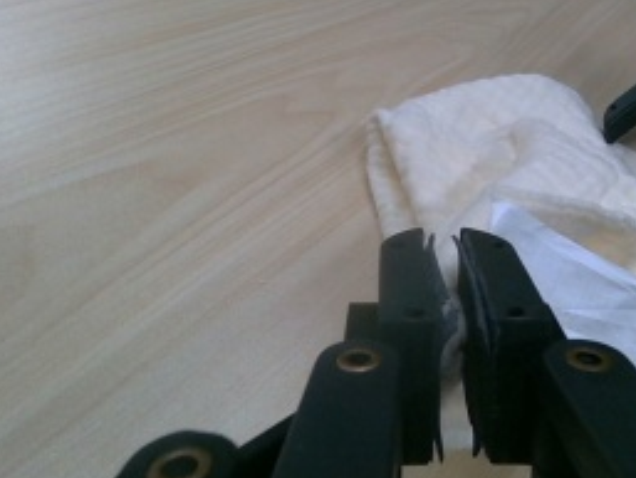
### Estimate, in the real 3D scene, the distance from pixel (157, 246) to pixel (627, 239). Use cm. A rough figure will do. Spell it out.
Nineteen centimetres.

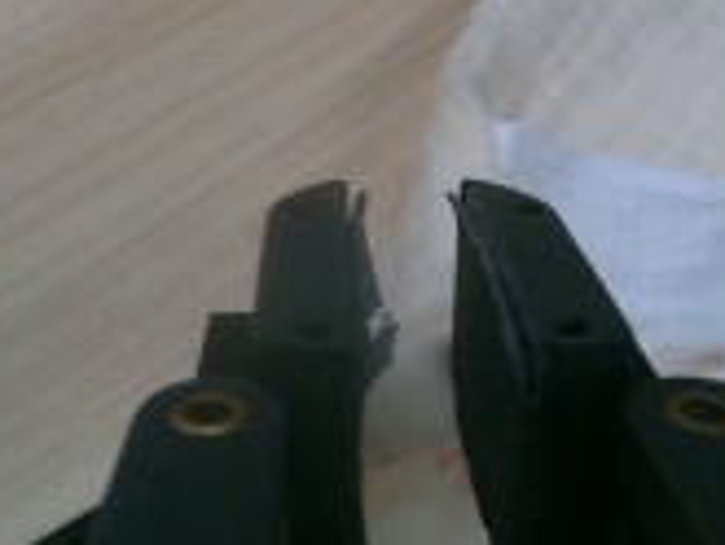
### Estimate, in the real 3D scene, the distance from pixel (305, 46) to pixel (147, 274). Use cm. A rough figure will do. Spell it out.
Five centimetres.

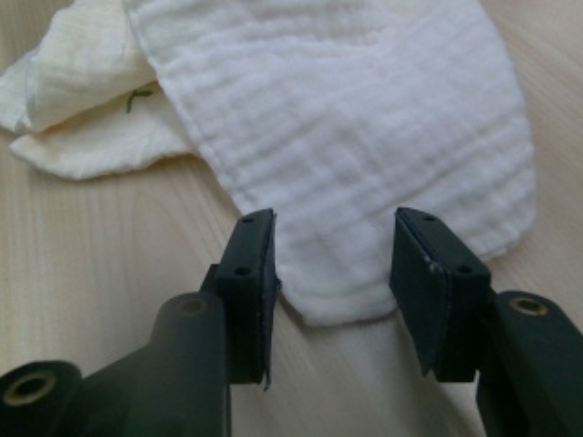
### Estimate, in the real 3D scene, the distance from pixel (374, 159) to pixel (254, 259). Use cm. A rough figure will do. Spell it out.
Six centimetres.

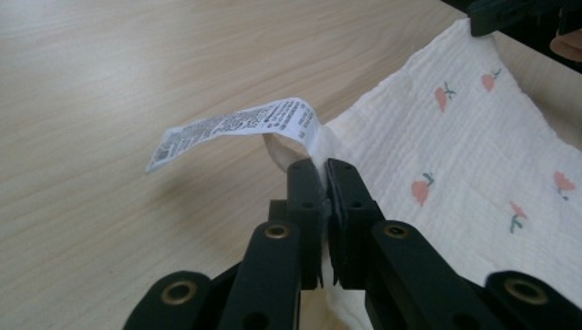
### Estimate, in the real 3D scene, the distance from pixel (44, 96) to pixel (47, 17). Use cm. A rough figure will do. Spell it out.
Ten centimetres.

